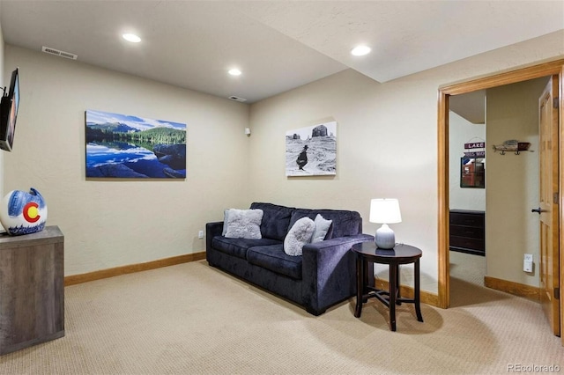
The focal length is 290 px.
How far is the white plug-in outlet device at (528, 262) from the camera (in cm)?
304.7
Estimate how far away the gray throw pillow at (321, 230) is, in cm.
305.1
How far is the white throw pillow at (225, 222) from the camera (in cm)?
409.8
